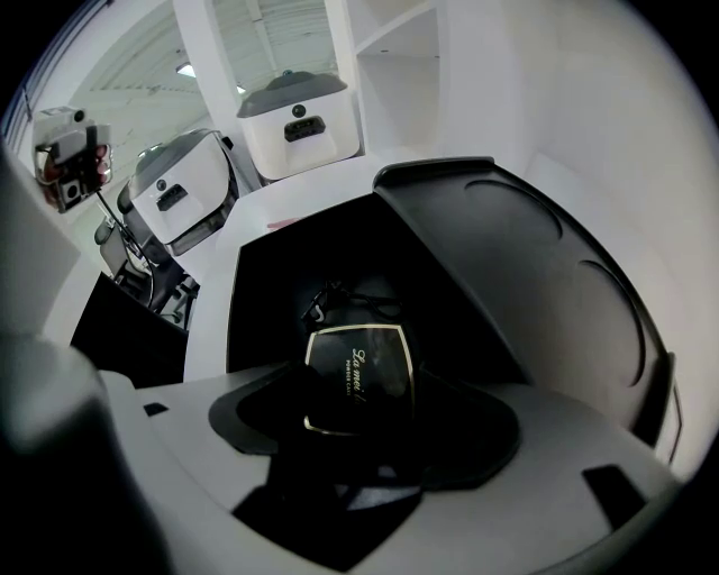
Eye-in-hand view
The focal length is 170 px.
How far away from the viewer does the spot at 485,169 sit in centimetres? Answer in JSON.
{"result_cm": 12.4}
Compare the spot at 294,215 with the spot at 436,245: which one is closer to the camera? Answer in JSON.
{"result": "spot at 436,245"}
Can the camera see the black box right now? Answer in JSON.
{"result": true}
